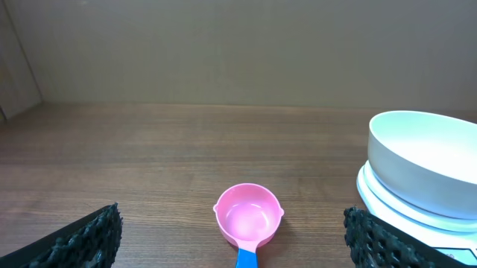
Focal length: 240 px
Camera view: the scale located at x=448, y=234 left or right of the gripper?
Right
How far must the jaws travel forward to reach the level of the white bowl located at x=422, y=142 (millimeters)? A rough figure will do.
241 mm
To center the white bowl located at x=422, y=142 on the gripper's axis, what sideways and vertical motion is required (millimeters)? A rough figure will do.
Right by 271 mm, down by 93 mm
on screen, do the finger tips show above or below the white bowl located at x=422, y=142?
Below
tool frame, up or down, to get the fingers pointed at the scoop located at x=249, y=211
Down
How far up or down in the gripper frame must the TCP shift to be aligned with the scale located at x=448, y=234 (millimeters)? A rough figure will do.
Down by 141 mm
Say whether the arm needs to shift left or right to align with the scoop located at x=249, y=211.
Right
